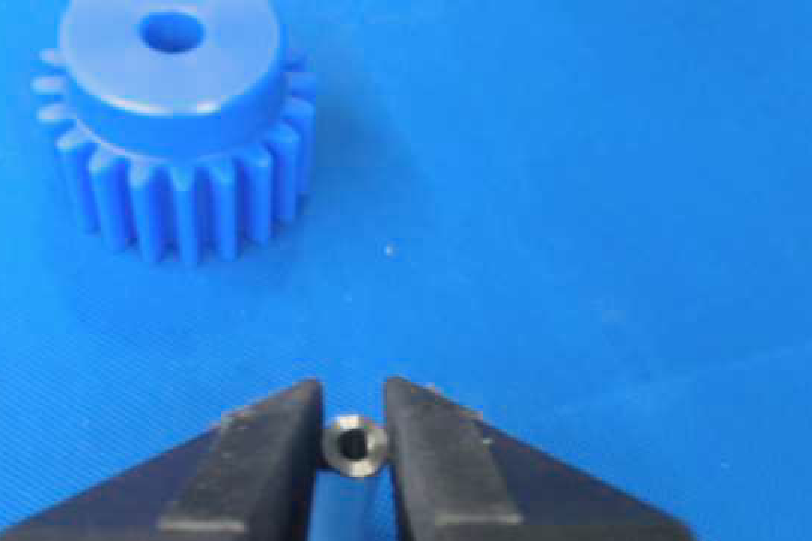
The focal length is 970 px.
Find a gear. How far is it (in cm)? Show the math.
Position in the image: (170, 127)
Endpoints: (49, 132), (313, 132)
Span in the image = 313 - 49 = 264 px
Actual span ≈ 6.0 cm
Distance from the camera = focal length · actual span / span in the image = 970 · 6.0 / 264 = 22.0 cm
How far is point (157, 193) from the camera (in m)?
0.216
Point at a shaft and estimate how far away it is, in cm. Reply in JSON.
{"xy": [353, 446], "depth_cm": 15.6}
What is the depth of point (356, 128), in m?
0.262
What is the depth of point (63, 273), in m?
0.229
